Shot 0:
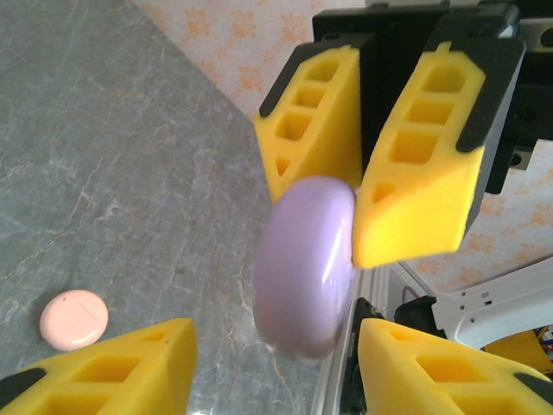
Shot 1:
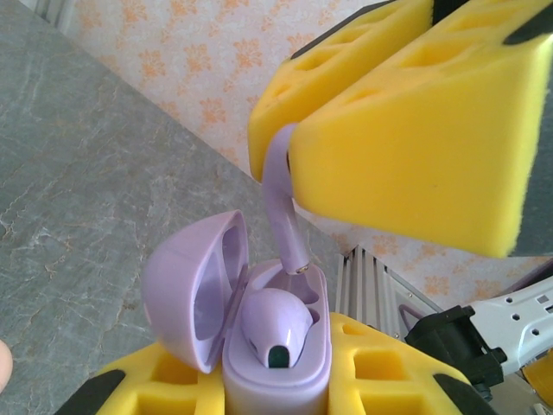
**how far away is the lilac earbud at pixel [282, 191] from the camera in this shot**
about 6.9 cm

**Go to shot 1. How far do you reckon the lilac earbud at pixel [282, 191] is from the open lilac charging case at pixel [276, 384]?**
about 3.5 cm

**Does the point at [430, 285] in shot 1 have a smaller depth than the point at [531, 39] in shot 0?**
no

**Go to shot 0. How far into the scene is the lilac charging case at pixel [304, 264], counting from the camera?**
about 7.7 cm

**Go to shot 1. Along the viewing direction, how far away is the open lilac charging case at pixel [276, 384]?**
about 5.5 cm

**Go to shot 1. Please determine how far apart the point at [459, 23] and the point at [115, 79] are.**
about 62.6 cm

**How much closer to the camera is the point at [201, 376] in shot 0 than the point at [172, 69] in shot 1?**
28.6 cm

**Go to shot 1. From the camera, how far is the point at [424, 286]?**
about 69.9 cm

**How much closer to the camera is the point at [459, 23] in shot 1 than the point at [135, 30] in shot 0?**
49.0 cm

